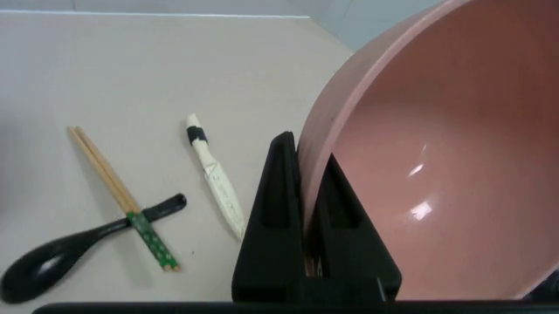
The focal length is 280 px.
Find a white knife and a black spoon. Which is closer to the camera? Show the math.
White knife: pixel (216, 179), depth ≈ 36.0 cm
Black spoon: pixel (60, 256), depth ≈ 23.7 cm
Compare the depths: 23.7 < 36.0
Closer: black spoon
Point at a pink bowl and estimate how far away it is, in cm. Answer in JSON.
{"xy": [445, 148], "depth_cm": 15.6}
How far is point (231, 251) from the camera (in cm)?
30.8
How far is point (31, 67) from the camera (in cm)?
41.6
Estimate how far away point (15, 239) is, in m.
0.256
